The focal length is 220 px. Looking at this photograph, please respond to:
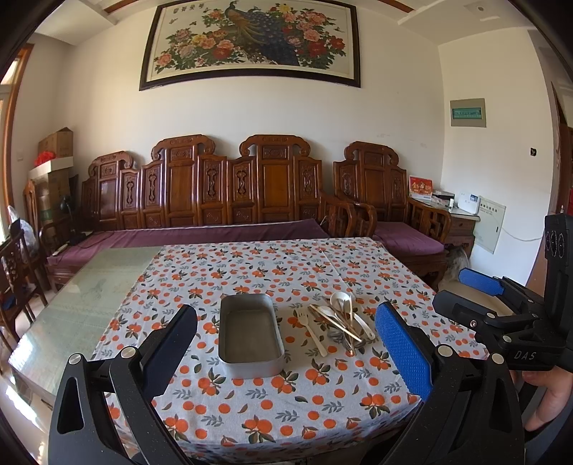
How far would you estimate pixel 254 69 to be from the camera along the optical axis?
1.280 metres

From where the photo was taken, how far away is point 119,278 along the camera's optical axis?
63.0cm

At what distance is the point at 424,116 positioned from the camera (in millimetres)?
1574

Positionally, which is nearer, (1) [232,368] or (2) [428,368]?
(2) [428,368]

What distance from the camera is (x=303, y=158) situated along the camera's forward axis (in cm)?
156.3

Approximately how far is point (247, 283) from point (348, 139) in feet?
4.897

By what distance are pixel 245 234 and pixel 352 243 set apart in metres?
0.675

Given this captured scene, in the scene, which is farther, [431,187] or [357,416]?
[431,187]

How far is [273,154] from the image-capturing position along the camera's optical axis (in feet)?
5.024

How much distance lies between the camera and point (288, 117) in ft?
4.885

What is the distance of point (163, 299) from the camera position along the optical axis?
1.842 ft

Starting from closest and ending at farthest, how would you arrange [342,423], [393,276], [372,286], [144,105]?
[342,423] < [372,286] < [393,276] < [144,105]

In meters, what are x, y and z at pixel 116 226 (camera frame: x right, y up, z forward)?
(-1.392, 0.138, 1.416)

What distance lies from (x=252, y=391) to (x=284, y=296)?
313mm

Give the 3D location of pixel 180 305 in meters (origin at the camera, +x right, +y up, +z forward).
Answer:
(-0.294, -0.172, 0.544)

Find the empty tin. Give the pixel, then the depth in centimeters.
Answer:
(250, 331), 47.8 centimeters

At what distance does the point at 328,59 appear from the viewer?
1299 millimetres

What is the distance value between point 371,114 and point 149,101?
1.843m
